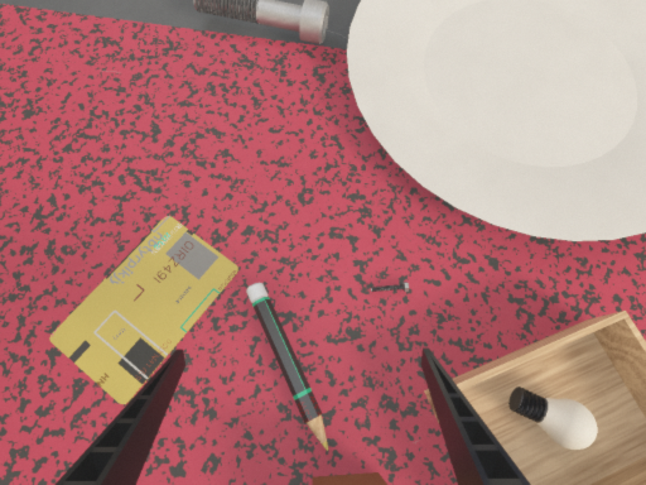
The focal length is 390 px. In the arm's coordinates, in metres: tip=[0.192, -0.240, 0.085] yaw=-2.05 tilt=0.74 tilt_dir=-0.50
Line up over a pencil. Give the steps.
Pencil: pixel (288, 361)
Spot straight below the gripper: (305, 363)
Offset right in the image ≈ -0.008 m
Offset up in the image ≈ 0.000 m
Image right, in the arm's axes = (cos(yaw), sin(yaw)) = (cos(-2.05), sin(-2.05)) = (-0.461, -0.887)
Image up, in the arm's axes = (-sin(yaw), cos(yaw)) = (0.887, -0.461)
Move = offset right * image right + offset up * image up = -0.008 * (-0.461, -0.887) + 0.000 * (0.887, -0.461) = (0.004, 0.007) m
Goal = tip + move = (0.192, -0.240) + (0.004, 0.007) = (0.196, -0.233) m
Length of the move = sqrt(0.004^2 + 0.007^2) = 0.008 m
Lined up before moving (within 0.02 m)? 0.008 < 0.02, so yes
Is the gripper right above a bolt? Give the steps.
Bolt: pixel (391, 287)
Spot straight below the gripper: (305, 363)
Offset right in the image ≈ 0.045 m
Offset up in the image ≈ 0.038 m
Image right, in the arm's axes = (cos(yaw), sin(yaw)) = (cos(-2.05), sin(-2.05)) = (-0.461, -0.887)
Image up, in the arm's axes = (-sin(yaw), cos(yaw)) = (0.887, -0.461)
Move = offset right * image right + offset up * image up = 0.045 * (-0.461, -0.887) + 0.038 * (0.887, -0.461) = (0.013, -0.057) m
Goal = tip + move = (0.192, -0.240) + (0.013, -0.057) = (0.205, -0.297) m
Length of the move = sqrt(0.013^2 + (-0.057)^2) = 0.058 m
Lined up (within 0.02 m)? 0.058 >= 0.02, so no
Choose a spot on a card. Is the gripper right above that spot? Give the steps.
Card: pixel (144, 308)
Spot straight below the gripper: (305, 363)
Offset right in the image ≈ -0.084 m
Offset up in the image ≈ 0.026 m
Image right, in the arm's axes = (cos(yaw), sin(yaw)) = (cos(-2.05), sin(-2.05)) = (-0.461, -0.887)
Image up, in the arm's axes = (-sin(yaw), cos(yaw)) = (0.887, -0.461)
Move = offset right * image right + offset up * image up = -0.084 * (-0.461, -0.887) + 0.026 * (0.887, -0.461) = (0.062, 0.063) m
Goal = tip + move = (0.192, -0.240) + (0.062, 0.063) = (0.254, -0.177) m
Length of the move = sqrt(0.062^2 + 0.063^2) = 0.088 m
Lined up (within 0.02 m)? 0.088 >= 0.02, so no
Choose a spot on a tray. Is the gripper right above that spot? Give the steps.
Tray: pixel (578, 375)
Spot straight below the gripper: (305, 363)
Offset right in the image ≈ 0.137 m
Offset up in the image ≈ -0.007 m
Image right, in the arm's axes = (cos(yaw), sin(yaw)) = (cos(-2.05), sin(-2.05)) = (-0.461, -0.887)
Image up, in the arm's axes = (-sin(yaw), cos(yaw)) = (0.887, -0.461)
Move = offset right * image right + offset up * image up = 0.137 * (-0.461, -0.887) + (-0.007) * (0.887, -0.461) = (-0.069, -0.118) m
Goal = tip + move = (0.192, -0.240) + (-0.069, -0.118) = (0.123, -0.358) m
Length of the move = sqrt((-0.069)^2 + (-0.118)^2) = 0.137 m
Lined up (within 0.02 m)? 0.137 >= 0.02, so no
